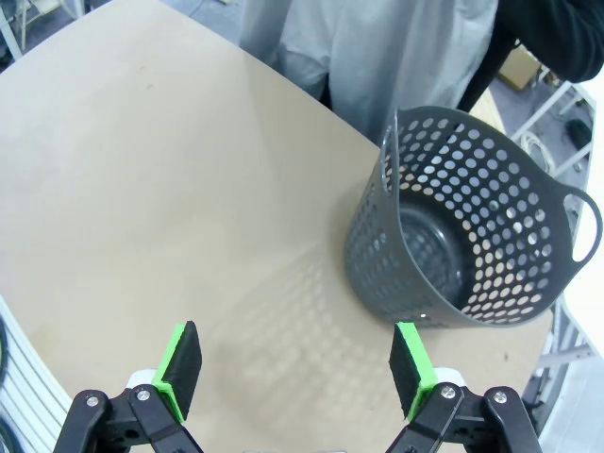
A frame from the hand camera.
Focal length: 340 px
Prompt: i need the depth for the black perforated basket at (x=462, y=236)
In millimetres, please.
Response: around 474 mm

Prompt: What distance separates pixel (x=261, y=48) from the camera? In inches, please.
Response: around 23.2 in

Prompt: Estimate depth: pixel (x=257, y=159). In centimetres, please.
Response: around 49.7 cm

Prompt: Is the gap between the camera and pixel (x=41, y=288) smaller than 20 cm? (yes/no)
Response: no

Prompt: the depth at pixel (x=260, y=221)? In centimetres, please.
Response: around 46.2 cm

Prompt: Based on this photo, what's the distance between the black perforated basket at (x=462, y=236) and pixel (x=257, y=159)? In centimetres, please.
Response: around 32.9 cm

